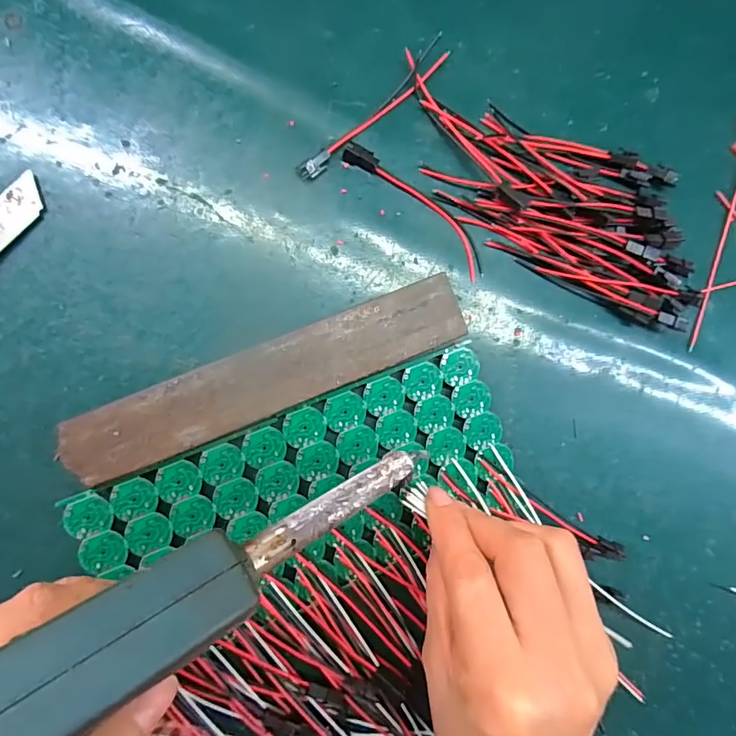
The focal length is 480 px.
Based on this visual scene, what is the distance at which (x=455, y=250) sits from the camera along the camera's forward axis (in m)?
0.264

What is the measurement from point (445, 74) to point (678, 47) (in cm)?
14.6

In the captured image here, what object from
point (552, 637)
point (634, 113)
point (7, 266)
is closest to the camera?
point (552, 637)

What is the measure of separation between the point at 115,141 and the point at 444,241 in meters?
0.173

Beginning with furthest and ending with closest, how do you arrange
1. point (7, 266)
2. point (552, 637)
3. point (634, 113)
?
point (634, 113) > point (7, 266) > point (552, 637)

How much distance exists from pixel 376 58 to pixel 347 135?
44 millimetres

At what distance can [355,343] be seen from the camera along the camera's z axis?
0.240 metres

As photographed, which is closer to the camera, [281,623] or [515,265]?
[281,623]

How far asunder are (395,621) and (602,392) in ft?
0.558

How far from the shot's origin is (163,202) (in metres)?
0.241

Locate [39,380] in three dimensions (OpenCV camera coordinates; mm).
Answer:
(-160, 6, 233)

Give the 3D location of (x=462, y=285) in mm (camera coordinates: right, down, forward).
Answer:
(52, -45, 265)

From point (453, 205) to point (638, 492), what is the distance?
19.6 centimetres

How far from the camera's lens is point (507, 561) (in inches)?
7.65

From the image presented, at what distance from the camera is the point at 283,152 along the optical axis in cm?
24.9

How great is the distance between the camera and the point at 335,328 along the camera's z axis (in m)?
0.239

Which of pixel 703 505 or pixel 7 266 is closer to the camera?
pixel 7 266

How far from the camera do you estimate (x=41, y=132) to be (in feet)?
0.762

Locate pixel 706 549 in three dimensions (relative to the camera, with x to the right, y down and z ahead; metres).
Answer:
(0.201, 0.108, 0.286)

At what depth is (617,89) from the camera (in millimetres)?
279

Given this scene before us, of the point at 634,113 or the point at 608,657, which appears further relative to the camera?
the point at 634,113

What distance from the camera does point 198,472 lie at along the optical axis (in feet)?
0.778

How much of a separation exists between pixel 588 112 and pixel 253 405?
0.250 metres
